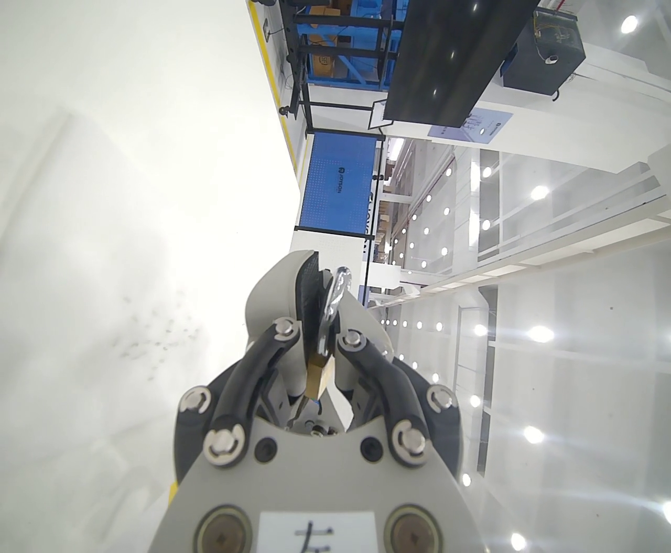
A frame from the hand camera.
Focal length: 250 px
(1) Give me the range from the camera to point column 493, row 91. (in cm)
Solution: The depth is 294.3 cm.
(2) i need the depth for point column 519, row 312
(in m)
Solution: It's roughly 4.856 m from the lens.
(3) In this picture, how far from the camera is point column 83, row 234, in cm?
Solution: Close to 14.9 cm.
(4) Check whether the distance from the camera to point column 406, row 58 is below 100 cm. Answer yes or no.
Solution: no
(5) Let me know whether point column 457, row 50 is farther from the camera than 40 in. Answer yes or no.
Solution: yes
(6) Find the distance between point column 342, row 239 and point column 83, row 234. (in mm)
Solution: They're about 3578 mm apart.
